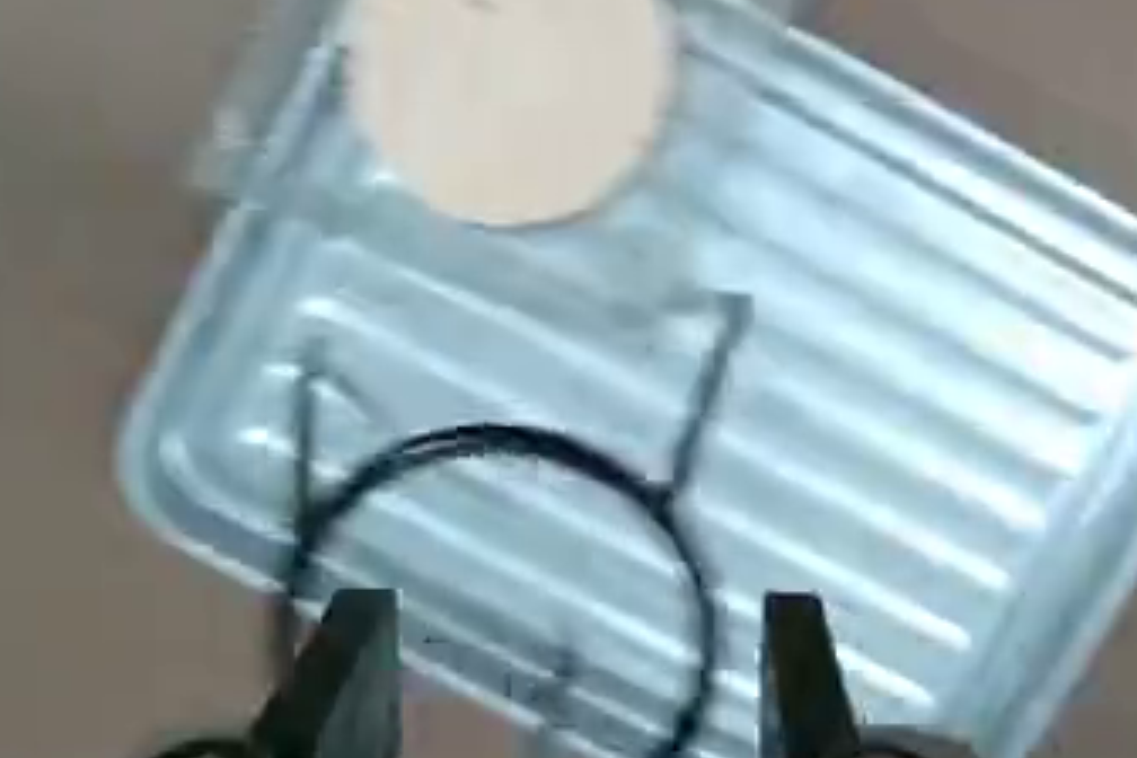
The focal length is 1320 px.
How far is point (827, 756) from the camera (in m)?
0.110
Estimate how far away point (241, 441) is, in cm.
35.5
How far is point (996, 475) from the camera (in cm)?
36.0
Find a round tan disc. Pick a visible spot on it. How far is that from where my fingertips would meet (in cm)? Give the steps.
Where the fingertips would meet: pixel (583, 654), depth ~ 15.6 cm
Round tan disc: pixel (502, 55), depth ~ 33.5 cm
Forward = object depth - fingertip depth = 33.5 - 15.6 = 17.9 cm
Right of the fingertips ~ -3.0 cm
Down from the fingertips ~ -9.5 cm
Total distance = sqrt(forward**2 + right**2 + down**2) = sqrt(17.9**2 + (-3.0)**2 + (-9.5)**2) = 20.5 cm
